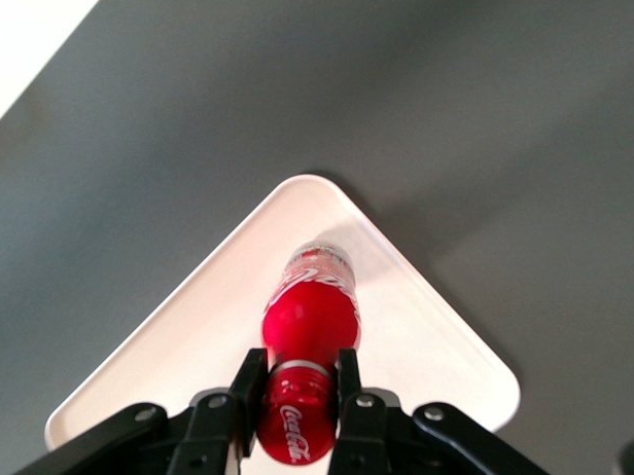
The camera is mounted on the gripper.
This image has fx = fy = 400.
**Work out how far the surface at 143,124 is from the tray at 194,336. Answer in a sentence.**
I get 180 mm.

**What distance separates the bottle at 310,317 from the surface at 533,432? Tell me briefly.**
Looks like 277 mm.

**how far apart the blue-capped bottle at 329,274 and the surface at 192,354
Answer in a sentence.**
I can't tell, because I don't see any blue-capped bottle.

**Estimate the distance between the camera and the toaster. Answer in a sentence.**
I can't find the toaster in this picture.

